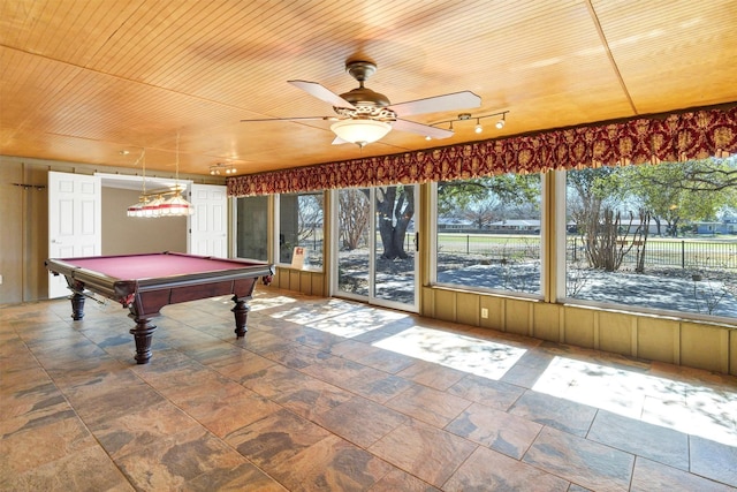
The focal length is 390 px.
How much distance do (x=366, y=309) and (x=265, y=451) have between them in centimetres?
375

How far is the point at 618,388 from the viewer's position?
126 inches

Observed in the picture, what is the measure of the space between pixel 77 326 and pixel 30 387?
1959 mm

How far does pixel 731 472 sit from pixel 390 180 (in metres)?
4.53

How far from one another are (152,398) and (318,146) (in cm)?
351

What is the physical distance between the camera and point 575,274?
14.9ft

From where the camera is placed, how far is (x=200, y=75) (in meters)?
2.76

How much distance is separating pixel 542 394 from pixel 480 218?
8.90ft

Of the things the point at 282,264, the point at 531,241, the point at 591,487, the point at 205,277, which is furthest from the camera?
the point at 282,264

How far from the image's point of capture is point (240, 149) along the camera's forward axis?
212 inches

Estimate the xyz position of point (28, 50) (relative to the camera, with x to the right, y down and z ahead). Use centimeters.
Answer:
(-204, -117, 233)

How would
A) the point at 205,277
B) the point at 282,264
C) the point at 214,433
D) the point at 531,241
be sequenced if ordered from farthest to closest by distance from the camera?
1. the point at 282,264
2. the point at 531,241
3. the point at 205,277
4. the point at 214,433

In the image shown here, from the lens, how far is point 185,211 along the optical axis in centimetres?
427

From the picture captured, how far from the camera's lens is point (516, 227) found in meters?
4.98

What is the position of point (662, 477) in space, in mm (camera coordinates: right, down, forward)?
(1580, 1243, 2092)

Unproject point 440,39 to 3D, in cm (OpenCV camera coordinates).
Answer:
(41, -117, 222)

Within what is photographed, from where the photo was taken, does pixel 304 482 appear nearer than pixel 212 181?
Yes

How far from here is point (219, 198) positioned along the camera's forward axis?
27.6 ft

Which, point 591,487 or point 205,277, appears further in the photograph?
point 205,277

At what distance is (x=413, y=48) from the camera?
7.61 ft

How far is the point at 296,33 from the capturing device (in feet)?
7.11

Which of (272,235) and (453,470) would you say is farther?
(272,235)

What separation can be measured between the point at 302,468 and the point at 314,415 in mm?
587
